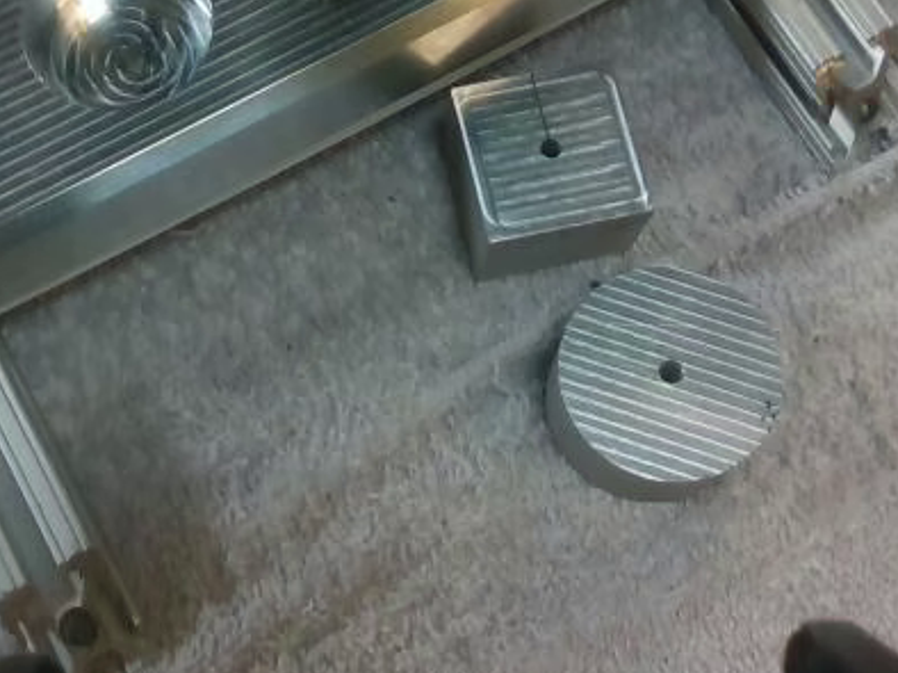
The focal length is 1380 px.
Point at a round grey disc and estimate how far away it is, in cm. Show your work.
Pixel: (668, 366)
Endpoints: (550, 384), (782, 384)
Apparent size = 782 - 550 = 232 px
Actual size ~ 5.0 cm
Distance = focal length * actual size / apparent size = 1380 * 5.0 / 232 = 29.7 cm
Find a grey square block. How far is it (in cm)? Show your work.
Pixel: (548, 167)
Endpoints: (529, 77), (566, 260)
Apparent size = sqrt((566 - 529)**2 + (260 - 77)**2) = 187 px
Actual size ~ 4.4 cm
Distance = focal length * actual size / apparent size = 1380 * 4.4 / 187 = 32.5 cm
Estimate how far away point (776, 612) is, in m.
0.32
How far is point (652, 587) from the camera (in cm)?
31.8
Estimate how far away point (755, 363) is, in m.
0.30
